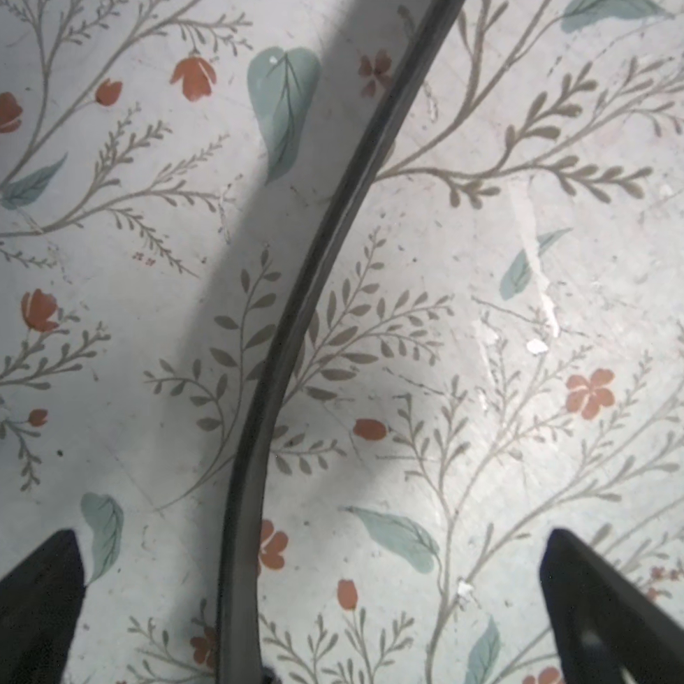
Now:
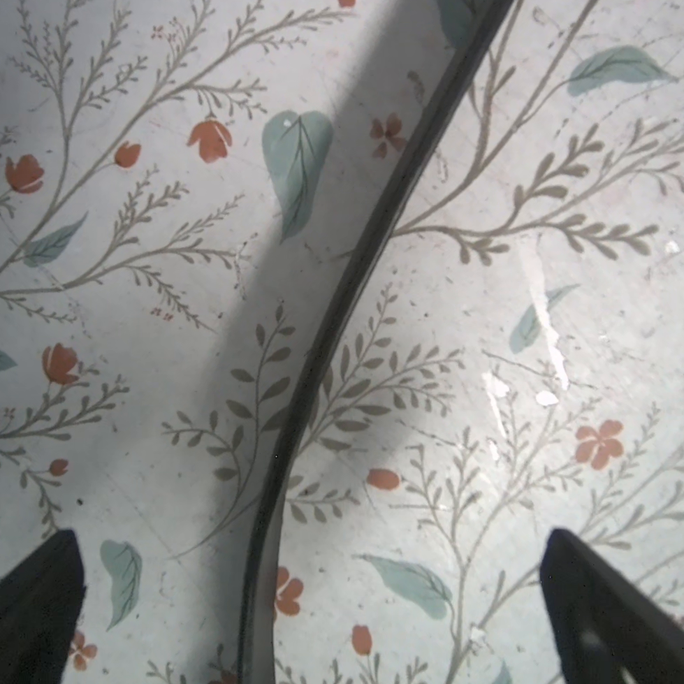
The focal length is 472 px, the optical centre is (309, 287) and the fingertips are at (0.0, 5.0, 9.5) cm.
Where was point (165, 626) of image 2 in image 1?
[147, 580]
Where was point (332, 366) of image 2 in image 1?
[317, 313]
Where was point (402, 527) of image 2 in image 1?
[389, 478]
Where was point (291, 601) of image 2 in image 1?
[275, 555]
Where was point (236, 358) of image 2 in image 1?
[220, 304]
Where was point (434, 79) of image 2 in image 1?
[425, 15]
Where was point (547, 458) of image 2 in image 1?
[537, 408]
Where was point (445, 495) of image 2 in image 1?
[433, 445]
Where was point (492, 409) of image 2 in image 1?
[482, 357]
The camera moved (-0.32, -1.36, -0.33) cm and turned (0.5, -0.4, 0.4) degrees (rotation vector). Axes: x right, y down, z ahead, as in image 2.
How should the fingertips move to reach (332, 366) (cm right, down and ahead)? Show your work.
Match in image 1: (317, 313)
Lens distortion: small
Corrected for the turn = (317, 313) rotated by (-0.5, 0.4, -0.4) degrees = (320, 317)
Disparity in y = 317 − 366 = -49 px
Pixels from centre = 317 − 287 = 30 px
Depth = (focal length × move down − pixels from centre × move ahead) ÷ disparity = (472 × (-1.36) − 30 × (-0.33)) ÷ (-49) = (-641.92 − (-9.9)) ÷ (-49) = -632.02 ÷ (-49) = 12.9 cm
Right of the camera ≈ 0.6 cm
Down from the camera ≈ 2.0 cm
From the fingertips = (right, down, depth) − fingertips = (0.6, 2.0, 12.9) − (0.0, 5.0, 9.5) = (0.6, -3.0, 3.4) cm
Between the fingers? no
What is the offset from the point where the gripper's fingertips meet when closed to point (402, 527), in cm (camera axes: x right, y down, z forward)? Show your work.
Match in image 1: (389, 478)
Lens distortion: small, but non-square pixels can throw off triangulation
Depth ≈ 14.1 cm
Right of the camera ≈ 2.8 cm
Down from the camera ≈ 6.7 cm
From the fingertips = (right, down, depth) − fingertips = (2.8, 6.7, 14.1) − (0.0, 5.0, 9.5) = (2.8, 1.7, 4.6) cm
Between the fingers? no
